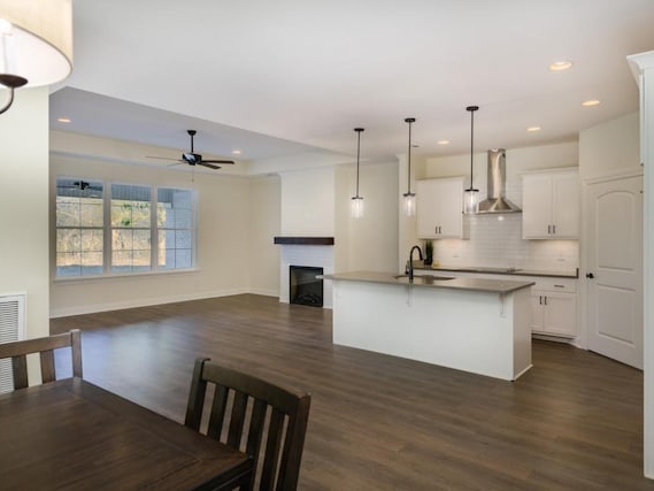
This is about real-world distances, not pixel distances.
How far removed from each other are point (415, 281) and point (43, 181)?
367 cm

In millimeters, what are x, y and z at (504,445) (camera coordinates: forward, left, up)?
(2795, -1181, -1333)

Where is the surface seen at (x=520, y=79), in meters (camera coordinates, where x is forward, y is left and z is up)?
(3.60, -1.66, 1.42)

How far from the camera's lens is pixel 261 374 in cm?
433

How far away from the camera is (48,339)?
1.88 m

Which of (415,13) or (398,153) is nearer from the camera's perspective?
(415,13)

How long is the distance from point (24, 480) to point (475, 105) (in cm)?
446

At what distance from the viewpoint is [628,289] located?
15.2 ft

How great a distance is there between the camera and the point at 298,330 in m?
6.32

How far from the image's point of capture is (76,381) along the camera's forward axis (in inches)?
70.2

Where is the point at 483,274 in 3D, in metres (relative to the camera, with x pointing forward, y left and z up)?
(6.14, -2.29, -0.42)

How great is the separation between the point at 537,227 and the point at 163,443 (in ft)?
19.3

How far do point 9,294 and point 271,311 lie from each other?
4.93 m

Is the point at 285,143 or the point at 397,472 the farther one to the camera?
the point at 285,143

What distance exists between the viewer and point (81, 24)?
108 inches

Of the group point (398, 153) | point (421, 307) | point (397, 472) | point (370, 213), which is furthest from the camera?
point (370, 213)

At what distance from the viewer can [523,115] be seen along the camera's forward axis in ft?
15.4

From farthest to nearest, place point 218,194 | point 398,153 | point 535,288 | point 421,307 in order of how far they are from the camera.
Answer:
point 218,194, point 398,153, point 535,288, point 421,307

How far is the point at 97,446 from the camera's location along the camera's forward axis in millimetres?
1248

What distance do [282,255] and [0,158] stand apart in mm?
6171

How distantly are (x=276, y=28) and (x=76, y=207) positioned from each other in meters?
6.37

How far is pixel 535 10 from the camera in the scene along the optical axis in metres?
2.49

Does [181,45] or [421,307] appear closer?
[181,45]
